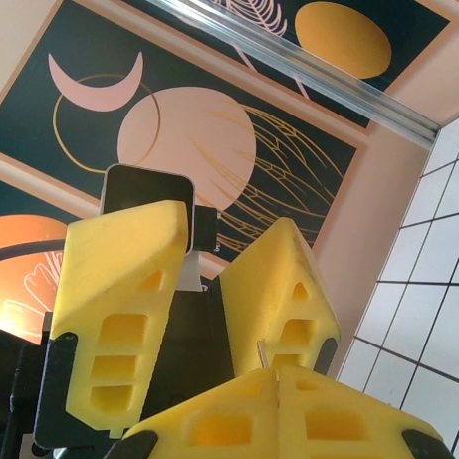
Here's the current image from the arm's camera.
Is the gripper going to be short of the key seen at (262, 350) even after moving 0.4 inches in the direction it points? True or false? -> true
